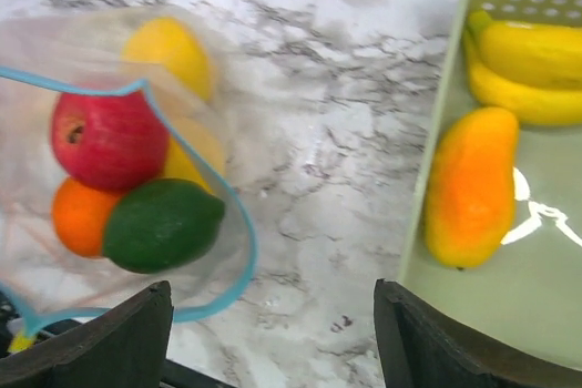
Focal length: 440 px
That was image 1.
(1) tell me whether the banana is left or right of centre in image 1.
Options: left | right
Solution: right
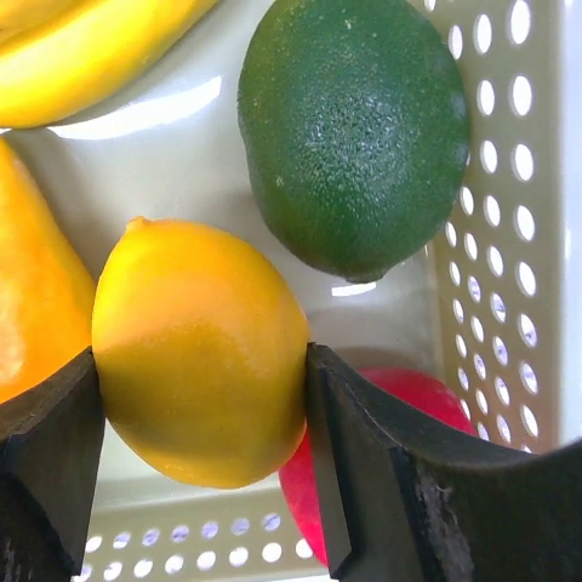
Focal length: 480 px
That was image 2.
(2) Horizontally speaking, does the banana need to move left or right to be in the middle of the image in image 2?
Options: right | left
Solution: right
